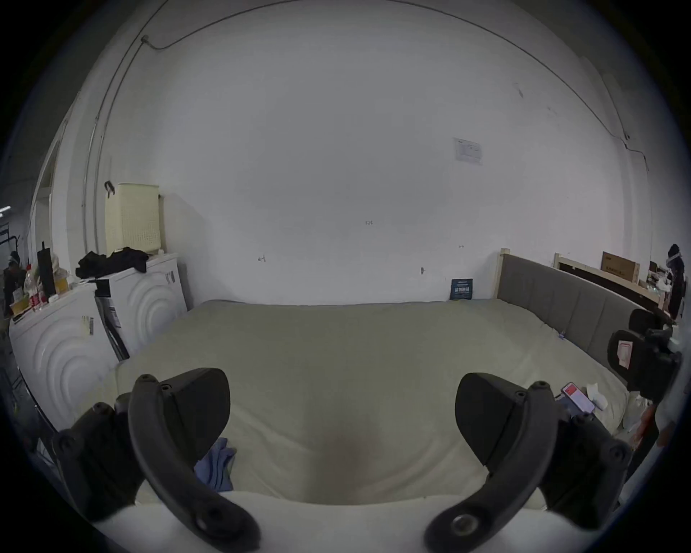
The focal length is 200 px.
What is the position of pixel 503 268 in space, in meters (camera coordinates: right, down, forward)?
(1.047, -0.063, 1.097)

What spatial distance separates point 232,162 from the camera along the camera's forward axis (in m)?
0.996

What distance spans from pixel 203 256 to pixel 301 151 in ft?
3.004

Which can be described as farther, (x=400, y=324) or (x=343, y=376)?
(x=400, y=324)

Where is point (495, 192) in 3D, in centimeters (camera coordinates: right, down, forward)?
(101.5, -58.0, 106.9)

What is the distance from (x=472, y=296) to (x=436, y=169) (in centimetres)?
87.8

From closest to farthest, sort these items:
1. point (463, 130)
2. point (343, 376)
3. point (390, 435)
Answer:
1. point (390, 435)
2. point (343, 376)
3. point (463, 130)

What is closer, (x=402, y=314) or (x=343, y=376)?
(x=343, y=376)

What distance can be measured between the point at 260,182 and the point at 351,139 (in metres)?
0.580

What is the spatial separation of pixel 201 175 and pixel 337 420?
58.73 inches

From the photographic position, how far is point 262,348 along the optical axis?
722 mm

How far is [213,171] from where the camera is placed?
100.3cm

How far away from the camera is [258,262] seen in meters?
1.165

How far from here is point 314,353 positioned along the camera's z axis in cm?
70.7

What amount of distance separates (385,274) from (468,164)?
0.914 meters

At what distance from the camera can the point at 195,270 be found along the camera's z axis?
1.167 m

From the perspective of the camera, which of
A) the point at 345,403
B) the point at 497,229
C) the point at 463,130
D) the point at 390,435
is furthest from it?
the point at 497,229

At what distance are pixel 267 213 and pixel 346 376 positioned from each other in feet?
3.150

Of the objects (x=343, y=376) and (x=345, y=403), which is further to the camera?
(x=343, y=376)

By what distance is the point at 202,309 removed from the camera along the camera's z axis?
1.008 m

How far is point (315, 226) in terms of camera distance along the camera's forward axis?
112.2 cm

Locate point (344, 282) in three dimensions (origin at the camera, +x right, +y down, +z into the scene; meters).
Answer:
(-0.006, 0.027, 1.206)

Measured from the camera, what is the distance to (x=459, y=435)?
347 millimetres
